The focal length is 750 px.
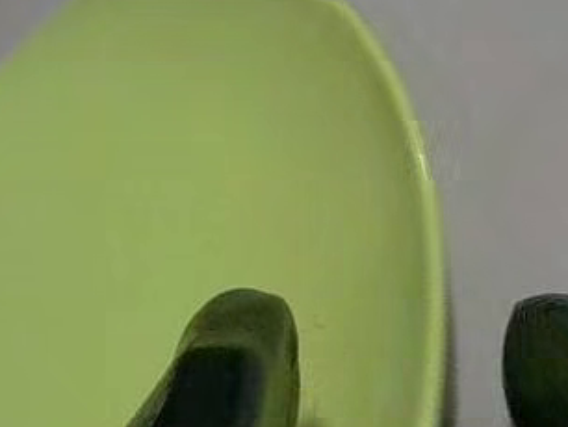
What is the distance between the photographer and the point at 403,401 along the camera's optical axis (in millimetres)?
99

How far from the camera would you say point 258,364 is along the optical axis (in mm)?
77

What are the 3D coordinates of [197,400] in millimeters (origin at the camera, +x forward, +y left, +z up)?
(71, 8, -18)

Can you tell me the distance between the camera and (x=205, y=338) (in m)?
0.084

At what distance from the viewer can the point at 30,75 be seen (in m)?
0.247

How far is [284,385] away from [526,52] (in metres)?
0.089

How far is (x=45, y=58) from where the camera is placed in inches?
9.72

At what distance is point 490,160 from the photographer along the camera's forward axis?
12.8 centimetres

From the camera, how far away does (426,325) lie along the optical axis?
10.6cm

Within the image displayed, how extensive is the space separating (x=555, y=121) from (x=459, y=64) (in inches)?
0.95

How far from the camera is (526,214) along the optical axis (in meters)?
0.120

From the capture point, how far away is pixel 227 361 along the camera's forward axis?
0.250 feet

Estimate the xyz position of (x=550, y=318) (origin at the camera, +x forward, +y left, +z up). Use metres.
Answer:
(0.088, -0.032, -0.013)

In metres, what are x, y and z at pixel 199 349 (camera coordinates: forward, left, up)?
(0.081, 0.009, -0.015)
